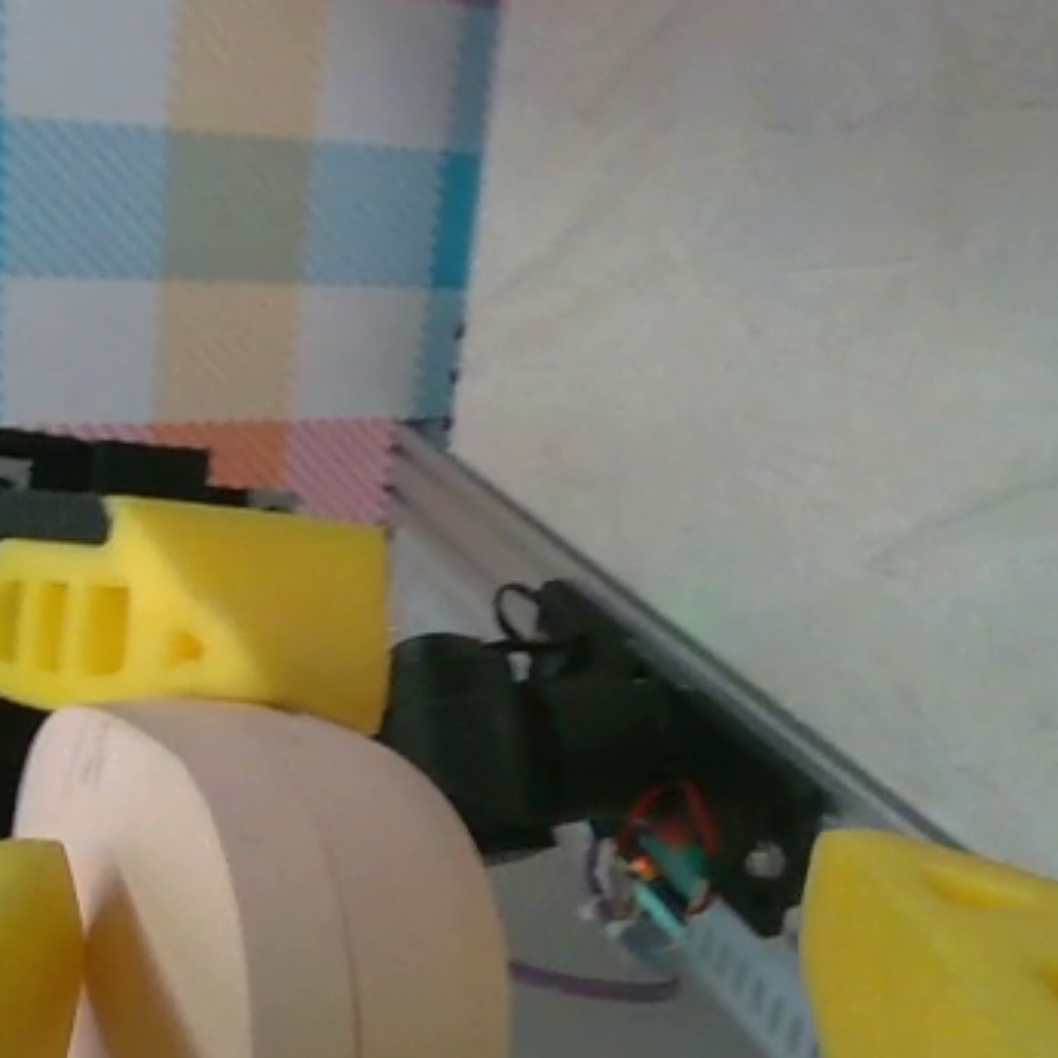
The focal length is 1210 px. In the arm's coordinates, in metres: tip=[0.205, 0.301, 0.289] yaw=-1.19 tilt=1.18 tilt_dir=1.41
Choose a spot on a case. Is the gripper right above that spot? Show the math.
Case: pixel (279, 934)
Going straight down, the gripper lands at: (436, 897)
Gap right in the image ≈ 0.004 m
Gap up in the image ≈ 0.000 m
Image right, in the arm's axes = (cos(yaw), sin(yaw)) = (cos(-1.19), sin(-1.19)) = (0.372, -0.928)
Image up, in the arm's axes = (-sin(yaw), cos(yaw)) = (0.928, 0.372)
Move = gap right × image right + gap up × image up = 0.004 × (0.372, -0.928) + 0.000 × (0.928, 0.372) = (0.001, -0.004) m
Target = tip + move = (0.205, 0.301) + (0.001, -0.004) = (0.206, 0.297) m
Length of the move = √(0.001² + (-0.004)²) = 0.004 m
Lined up (within 0.02 m)? 0.004 < 0.02, so yes
